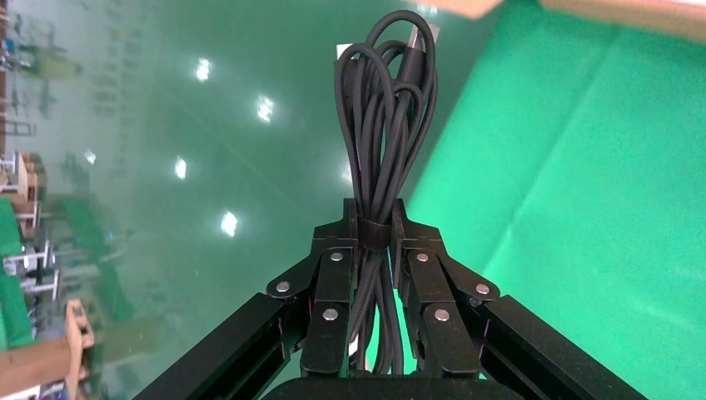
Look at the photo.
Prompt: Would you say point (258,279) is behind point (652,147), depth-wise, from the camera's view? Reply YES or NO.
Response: YES

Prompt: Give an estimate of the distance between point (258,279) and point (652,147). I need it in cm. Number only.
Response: 55.8

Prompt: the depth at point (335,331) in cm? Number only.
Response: 9.0

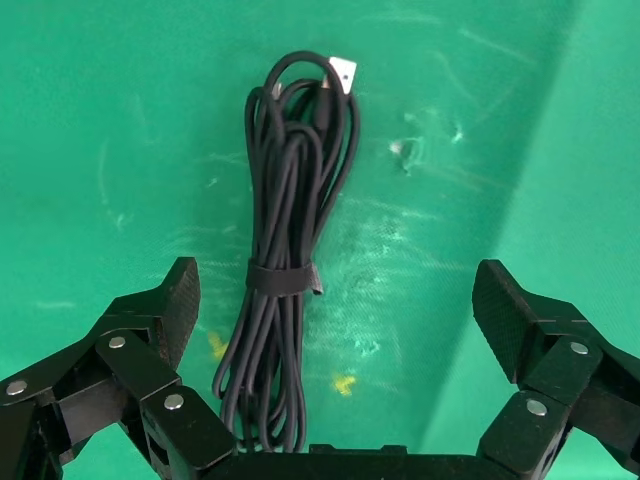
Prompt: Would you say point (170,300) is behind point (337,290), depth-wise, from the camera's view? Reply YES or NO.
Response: NO

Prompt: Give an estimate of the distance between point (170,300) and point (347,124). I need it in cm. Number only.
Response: 11.8

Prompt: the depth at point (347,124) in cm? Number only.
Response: 20.1

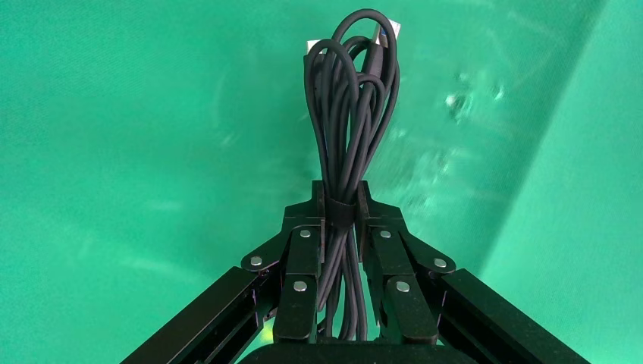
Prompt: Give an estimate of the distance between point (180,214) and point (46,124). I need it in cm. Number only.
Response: 9.8

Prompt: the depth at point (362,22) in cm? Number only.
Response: 19.0

